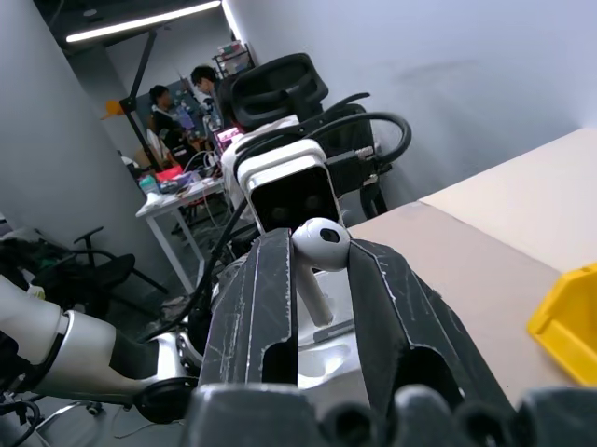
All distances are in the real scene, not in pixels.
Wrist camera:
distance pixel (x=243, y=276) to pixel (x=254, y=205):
116 mm
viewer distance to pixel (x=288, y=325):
61 mm
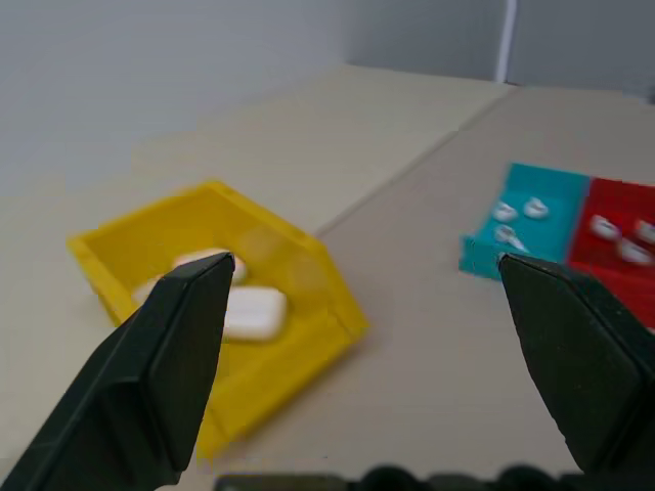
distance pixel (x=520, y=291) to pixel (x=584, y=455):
35 mm
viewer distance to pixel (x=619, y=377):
62 mm
